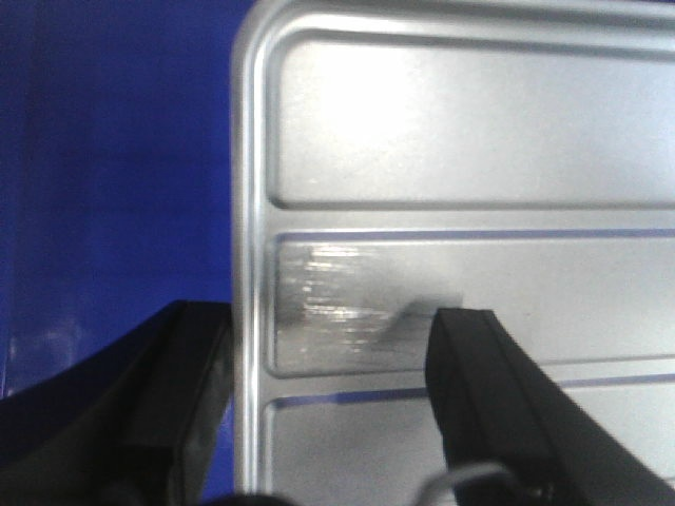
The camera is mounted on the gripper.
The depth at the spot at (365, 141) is 0.120 m.
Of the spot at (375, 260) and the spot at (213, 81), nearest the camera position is the spot at (375, 260).
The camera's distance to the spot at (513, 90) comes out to 0.119 m.
